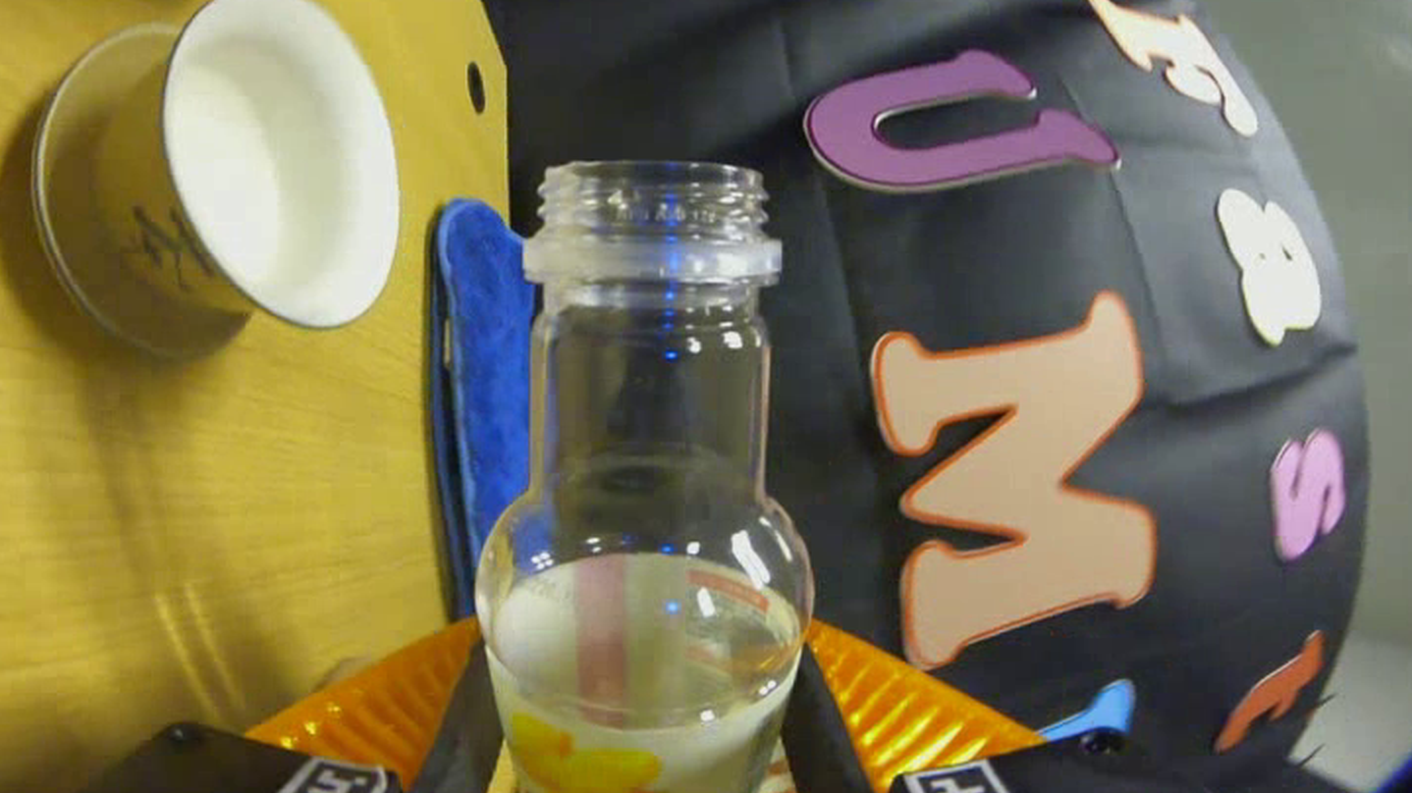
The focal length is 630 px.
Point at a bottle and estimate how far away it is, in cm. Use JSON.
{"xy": [641, 560], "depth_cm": 9.3}
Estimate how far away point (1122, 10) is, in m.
0.722
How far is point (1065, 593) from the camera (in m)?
0.489
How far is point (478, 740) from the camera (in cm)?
9.4
